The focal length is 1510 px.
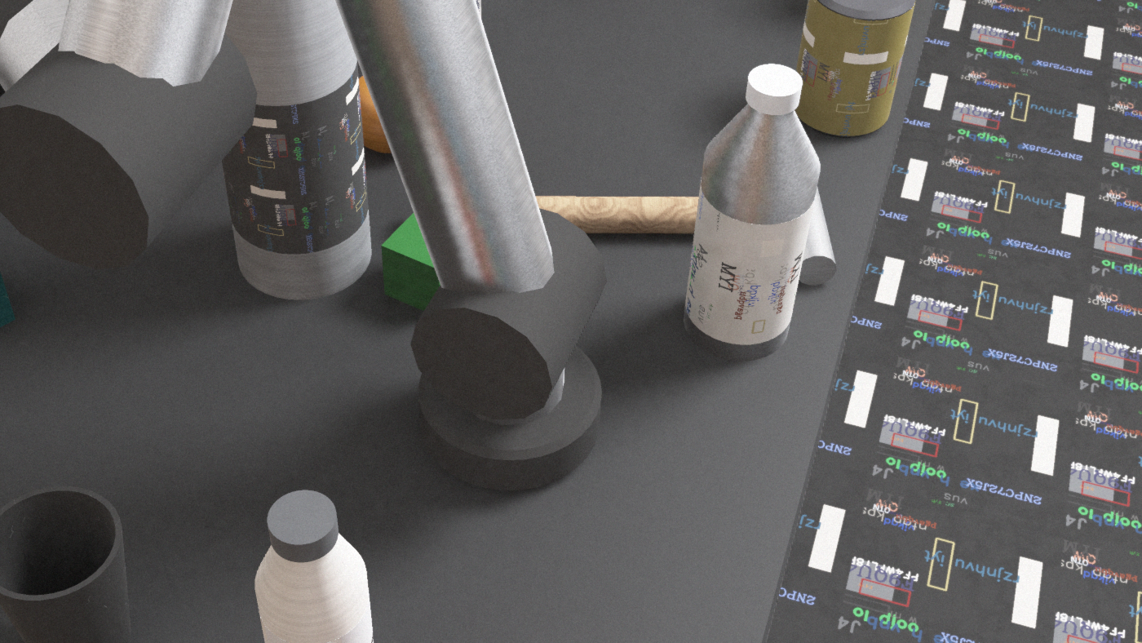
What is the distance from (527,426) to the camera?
859 millimetres

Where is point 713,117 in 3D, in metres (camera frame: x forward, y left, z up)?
(1.127, -0.106, 0.153)

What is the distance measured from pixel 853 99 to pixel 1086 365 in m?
1.146

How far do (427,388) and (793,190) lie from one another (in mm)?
239

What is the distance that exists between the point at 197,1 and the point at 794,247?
41.2 cm

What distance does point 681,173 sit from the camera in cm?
107.9

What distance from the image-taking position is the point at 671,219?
1.014 meters

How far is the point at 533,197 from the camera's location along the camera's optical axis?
2.588ft

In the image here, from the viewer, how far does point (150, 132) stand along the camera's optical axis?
596mm

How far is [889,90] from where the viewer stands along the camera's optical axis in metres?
1.096

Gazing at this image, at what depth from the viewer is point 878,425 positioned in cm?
199.6

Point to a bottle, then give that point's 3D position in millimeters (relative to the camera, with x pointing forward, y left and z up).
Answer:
(752, 223), at (869, -105, 57)

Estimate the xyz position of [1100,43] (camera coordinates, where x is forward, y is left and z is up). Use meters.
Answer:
(2.649, -0.931, 0.488)

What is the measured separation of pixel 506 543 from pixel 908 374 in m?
1.320

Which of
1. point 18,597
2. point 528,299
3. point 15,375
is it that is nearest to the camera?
point 18,597

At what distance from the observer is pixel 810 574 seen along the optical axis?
1.823 metres

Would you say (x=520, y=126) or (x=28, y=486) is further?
(x=520, y=126)
